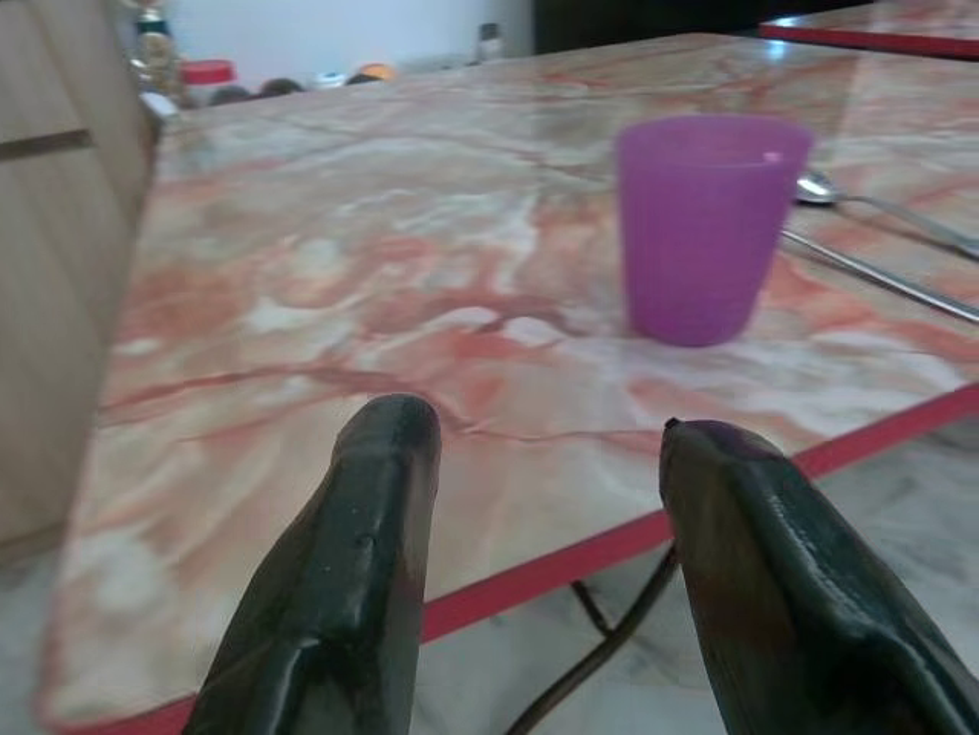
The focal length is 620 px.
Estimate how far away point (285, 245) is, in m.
0.404
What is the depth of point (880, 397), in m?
0.229
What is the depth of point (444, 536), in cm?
19.6
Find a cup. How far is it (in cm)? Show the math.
Location: (707, 225)
Opposite edges: (620, 231), (782, 231)
Apparent size = 782 − 620 = 162 px
Actual size ≈ 6.2 cm
Distance from the camera = focal length × actual size ÷ apparent size = 620 × 6.2 ÷ 162 = 23.7 cm
